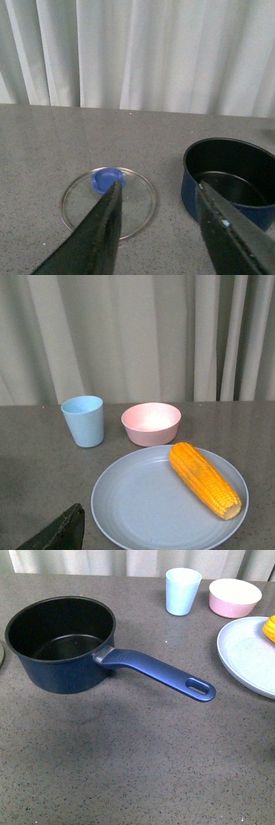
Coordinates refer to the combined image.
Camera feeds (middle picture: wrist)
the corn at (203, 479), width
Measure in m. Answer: 0.047 m wide.
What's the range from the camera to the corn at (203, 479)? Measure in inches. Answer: 16.0 in or so.
